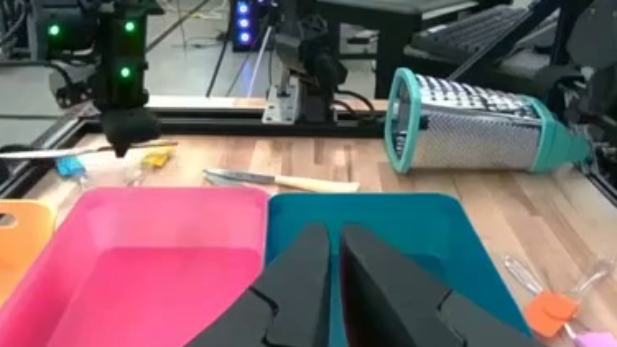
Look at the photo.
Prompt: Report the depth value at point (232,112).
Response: around 0.907 m

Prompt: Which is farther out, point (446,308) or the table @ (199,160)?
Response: the table @ (199,160)

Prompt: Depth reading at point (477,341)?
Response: around 0.062 m

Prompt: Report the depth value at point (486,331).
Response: around 0.065 m

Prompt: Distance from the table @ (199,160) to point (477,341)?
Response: around 0.732 m

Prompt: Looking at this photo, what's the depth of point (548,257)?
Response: around 0.566 m

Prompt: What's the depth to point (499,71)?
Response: around 0.953 m

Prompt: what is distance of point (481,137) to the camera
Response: around 0.703 m

